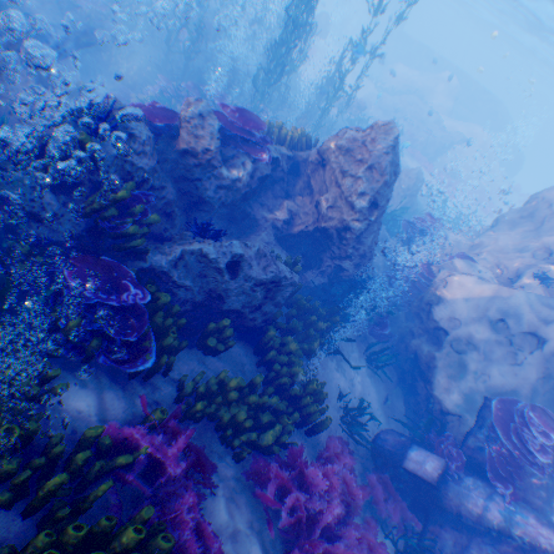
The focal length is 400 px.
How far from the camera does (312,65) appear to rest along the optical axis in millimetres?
32083

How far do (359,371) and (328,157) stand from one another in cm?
556

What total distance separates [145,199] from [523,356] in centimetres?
959

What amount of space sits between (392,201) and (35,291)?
57.7ft

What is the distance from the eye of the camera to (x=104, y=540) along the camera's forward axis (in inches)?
143

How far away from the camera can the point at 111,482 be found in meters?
3.76

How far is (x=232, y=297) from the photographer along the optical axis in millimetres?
6885

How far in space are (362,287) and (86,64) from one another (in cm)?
1321

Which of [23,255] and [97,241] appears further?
[97,241]

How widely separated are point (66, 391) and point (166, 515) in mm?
1840

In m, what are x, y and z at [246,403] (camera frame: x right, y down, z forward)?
(-0.44, 1.92, 6.09)

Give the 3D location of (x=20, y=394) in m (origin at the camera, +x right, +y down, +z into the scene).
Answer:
(-2.69, 1.25, 4.48)

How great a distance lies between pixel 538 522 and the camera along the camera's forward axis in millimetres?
7094

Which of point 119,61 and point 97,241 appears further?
point 119,61

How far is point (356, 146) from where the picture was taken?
9.09 m

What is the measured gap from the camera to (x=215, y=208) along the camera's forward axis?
841cm

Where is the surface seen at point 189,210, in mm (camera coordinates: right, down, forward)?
(-1732, -1346, 8253)

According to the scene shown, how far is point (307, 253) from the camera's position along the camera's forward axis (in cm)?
1036

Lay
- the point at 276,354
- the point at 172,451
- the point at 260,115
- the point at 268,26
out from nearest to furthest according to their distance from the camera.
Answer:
1. the point at 172,451
2. the point at 276,354
3. the point at 260,115
4. the point at 268,26

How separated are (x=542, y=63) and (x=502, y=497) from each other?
2386 inches

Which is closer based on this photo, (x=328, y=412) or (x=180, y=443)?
(x=180, y=443)

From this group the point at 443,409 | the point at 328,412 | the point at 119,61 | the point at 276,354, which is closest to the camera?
the point at 276,354

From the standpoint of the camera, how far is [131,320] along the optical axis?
5.24m
